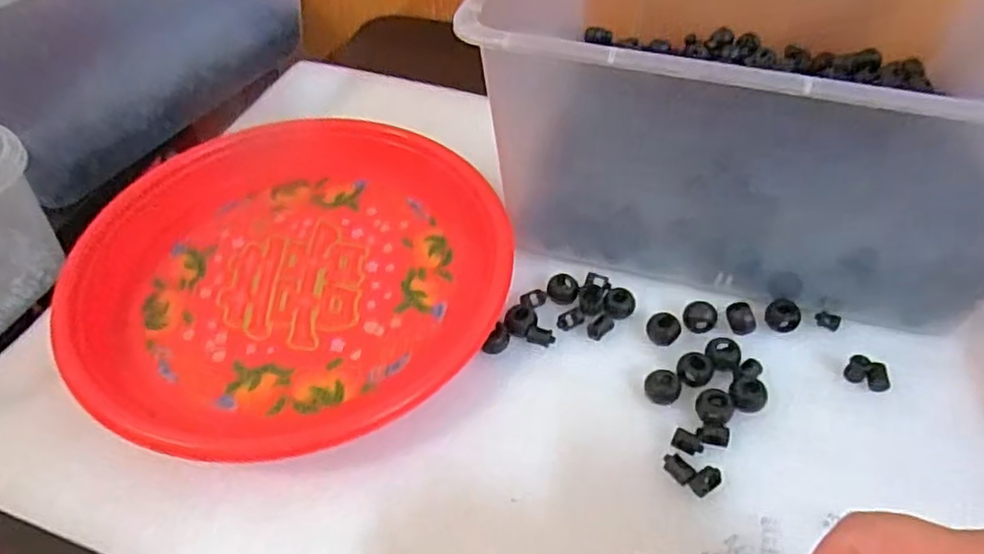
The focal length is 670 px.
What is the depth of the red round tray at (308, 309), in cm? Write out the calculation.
Edges: (56, 283), (511, 283)
True span ≈ 26.3 cm
Span in pixels = 511 - 56 = 455 px
Distance = focal length * true span / span in pixels = 670 * 26.3 / 455 = 38.7 cm
